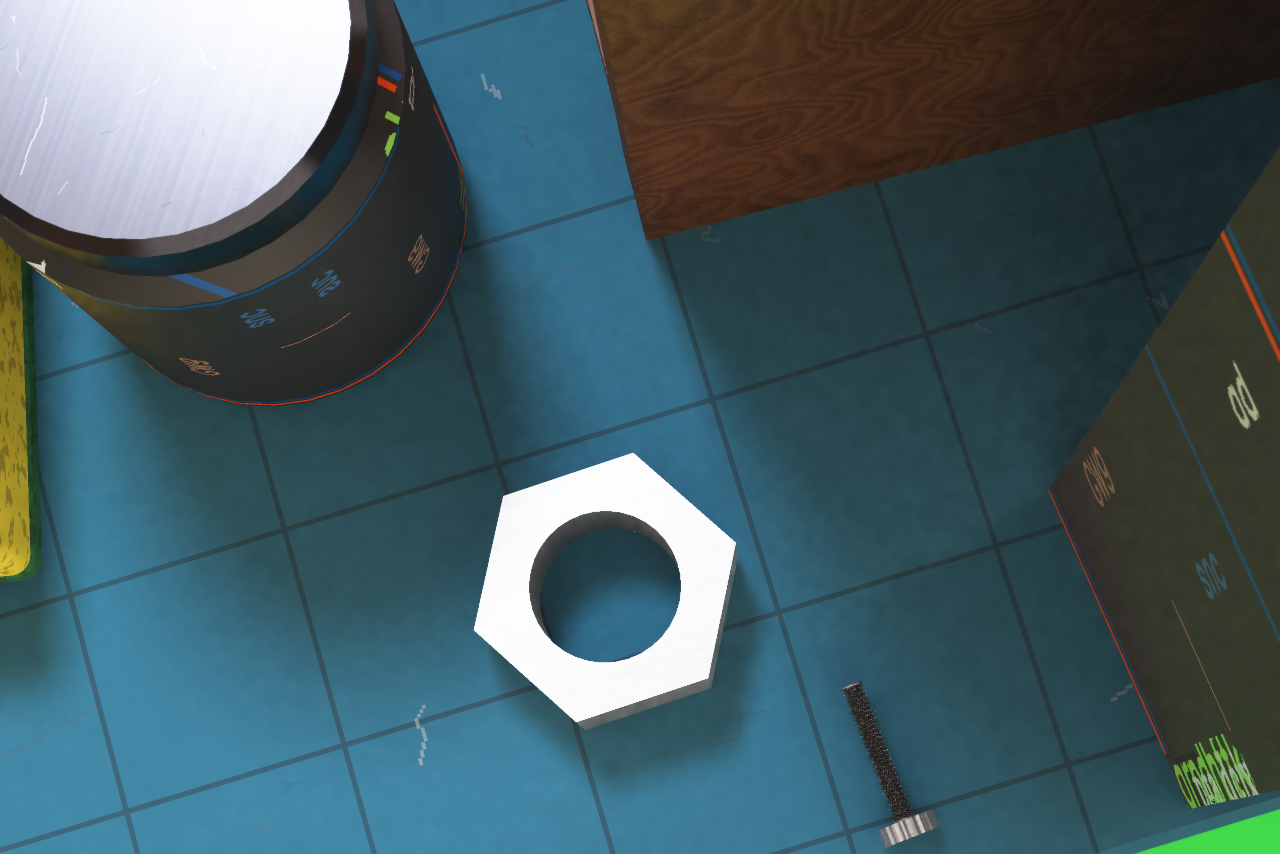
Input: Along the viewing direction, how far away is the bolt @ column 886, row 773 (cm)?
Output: 42.8 cm
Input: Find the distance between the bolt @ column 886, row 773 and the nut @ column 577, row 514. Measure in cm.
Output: 6.6 cm
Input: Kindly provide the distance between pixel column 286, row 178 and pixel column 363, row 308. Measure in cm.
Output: 5.8 cm
